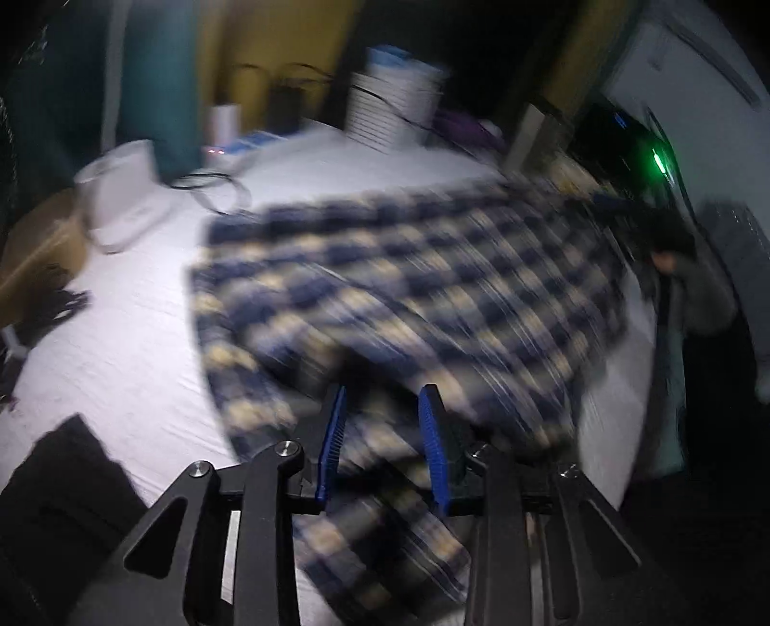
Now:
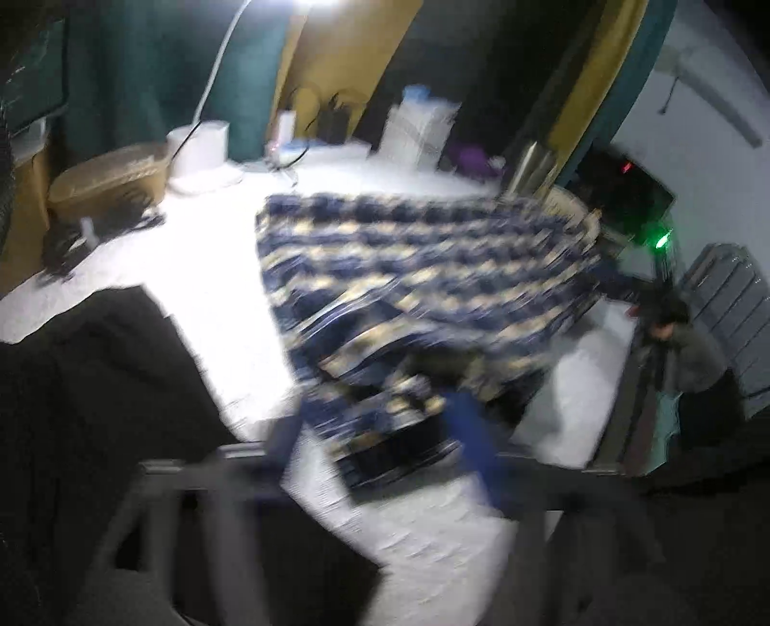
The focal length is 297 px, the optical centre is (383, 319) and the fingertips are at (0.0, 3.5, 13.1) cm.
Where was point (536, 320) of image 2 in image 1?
[555, 359]
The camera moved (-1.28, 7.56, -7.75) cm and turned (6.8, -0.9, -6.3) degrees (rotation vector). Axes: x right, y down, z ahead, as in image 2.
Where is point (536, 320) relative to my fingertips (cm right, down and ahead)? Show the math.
In image 1: (555, 359)
Lens distortion: too large to triangulate
Depth ≈ 26.7 cm
Right of the camera ≈ 15.2 cm
Down from the camera ≈ 0.1 cm
From the fingertips = (right, down, depth) − fingertips = (15.2, 0.1, 26.7) − (0.0, 3.5, 13.1) = (15.2, -3.4, 13.6) cm
Between the fingers? no
